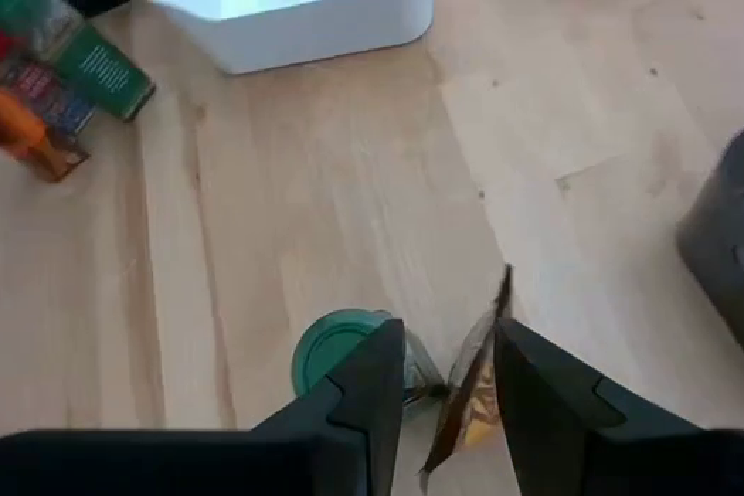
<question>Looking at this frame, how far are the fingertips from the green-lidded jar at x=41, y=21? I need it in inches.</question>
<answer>About 13.9 in.</answer>
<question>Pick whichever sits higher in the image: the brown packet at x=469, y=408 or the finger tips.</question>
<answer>The finger tips.</answer>
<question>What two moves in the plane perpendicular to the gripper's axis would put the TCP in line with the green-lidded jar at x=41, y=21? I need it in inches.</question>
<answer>Left 9.8 in and up 3.7 in.</answer>
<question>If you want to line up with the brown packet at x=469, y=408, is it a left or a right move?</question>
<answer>Right.</answer>
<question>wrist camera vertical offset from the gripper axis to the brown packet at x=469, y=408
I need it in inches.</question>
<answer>Down 2.3 in.</answer>
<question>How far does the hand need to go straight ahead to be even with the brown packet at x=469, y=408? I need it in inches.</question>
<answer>About 1.8 in.</answer>
